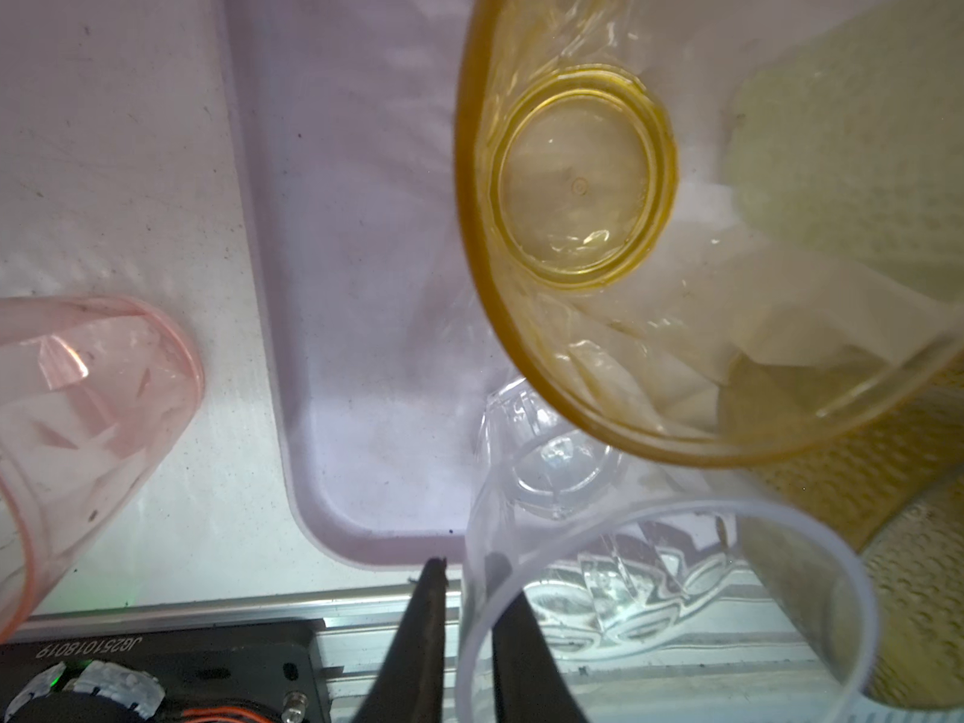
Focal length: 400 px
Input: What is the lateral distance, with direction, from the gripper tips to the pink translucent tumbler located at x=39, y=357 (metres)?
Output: Left: 0.100 m
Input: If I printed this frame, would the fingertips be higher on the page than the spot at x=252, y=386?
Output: No
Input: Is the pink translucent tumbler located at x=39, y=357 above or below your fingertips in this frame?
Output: Above
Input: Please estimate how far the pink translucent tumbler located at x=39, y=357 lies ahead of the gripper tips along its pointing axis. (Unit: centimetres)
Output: 2.2 cm
